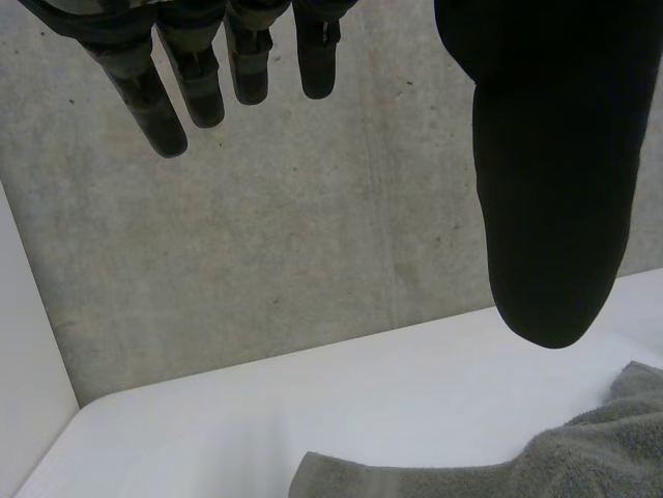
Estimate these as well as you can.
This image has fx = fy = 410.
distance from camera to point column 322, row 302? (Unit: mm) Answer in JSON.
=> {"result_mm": 729}
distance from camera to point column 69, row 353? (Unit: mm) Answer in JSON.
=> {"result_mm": 669}
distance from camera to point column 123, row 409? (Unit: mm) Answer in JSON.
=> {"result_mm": 646}
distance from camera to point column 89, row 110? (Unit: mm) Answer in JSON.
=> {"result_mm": 603}
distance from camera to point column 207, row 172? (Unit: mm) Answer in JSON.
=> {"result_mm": 650}
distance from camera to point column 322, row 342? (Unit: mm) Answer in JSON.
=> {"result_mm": 742}
